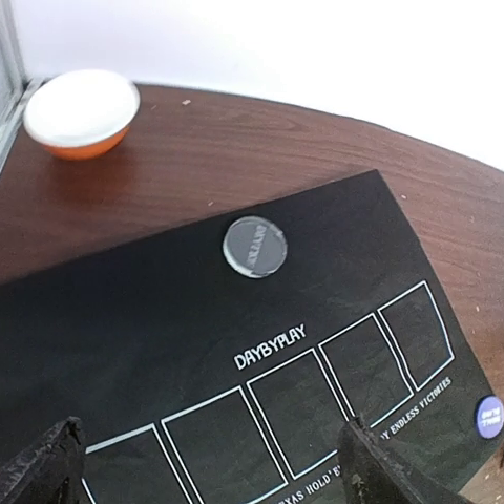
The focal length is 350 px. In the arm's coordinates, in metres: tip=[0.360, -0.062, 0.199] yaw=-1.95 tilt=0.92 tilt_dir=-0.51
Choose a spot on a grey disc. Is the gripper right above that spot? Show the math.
Grey disc: at (255, 244)
Where the gripper would land: (175, 433)
Offset right in the picture ≈ 0.068 m
Offset up in the picture ≈ 0.169 m
Picture right, in the arm's axes = (cos(yaw), sin(yaw)) = (cos(-1.95), sin(-1.95)) = (-0.370, -0.929)
Picture up, in the arm's axes = (-sin(yaw), cos(yaw)) = (0.929, -0.370)
Move = offset right × picture right + offset up × picture up = 0.068 × (-0.370, -0.929) + 0.169 × (0.929, -0.370) = (0.132, -0.126) m
Goal = tip + move = (0.360, -0.062) + (0.132, -0.126) = (0.492, -0.188) m
Length of the move = √(0.132² + (-0.126)²) = 0.182 m
Lined up (within 0.02 m)? 0.182 ≥ 0.02, so no
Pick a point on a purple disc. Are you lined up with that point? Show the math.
Purple disc: at (490, 417)
Where the gripper would land: (175, 433)
Offset right in the picture ≈ 0.341 m
Offset up in the picture ≈ -0.021 m (measured parallel to the ground, though from here the point appears above the landing spot)
Picture right, in the arm's axes = (cos(yaw), sin(yaw)) = (cos(-1.95), sin(-1.95)) = (-0.370, -0.929)
Picture up, in the arm's axes = (-sin(yaw), cos(yaw)) = (0.929, -0.370)
Move = offset right × picture right + offset up × picture up = 0.341 × (-0.370, -0.929) + (-0.021) × (0.929, -0.370) = (-0.146, -0.309) m
Goal = tip + move = (0.360, -0.062) + (-0.146, -0.309) = (0.214, -0.371) m
Length of the move = √((-0.146)² + (-0.309)²) = 0.342 m
Lined up (within 0.02 m)? 0.342 ≥ 0.02, so no
